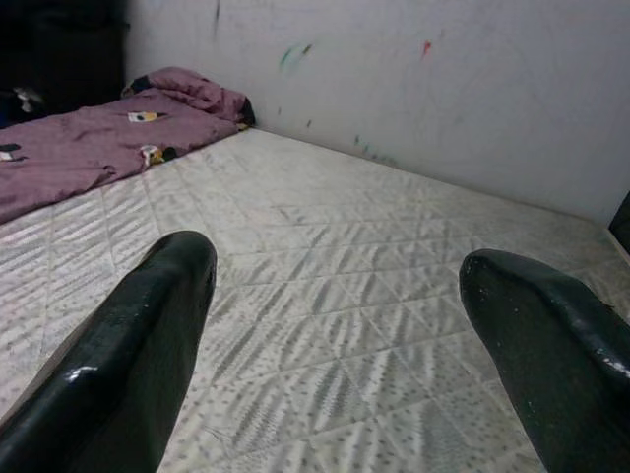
Guess how far the spot at pixel [175, 115] is from the lens.
a: 2010 mm b: 1356 mm
=> b
how far away is the spot at pixel [319, 246] from the camera in this shot
a: 1696 mm b: 860 mm c: 221 mm d: 436 mm
=> b
Which of these two is further from the camera: the spot at pixel [251, 448], the spot at pixel [19, 158]?
a: the spot at pixel [251, 448] b: the spot at pixel [19, 158]
=> b
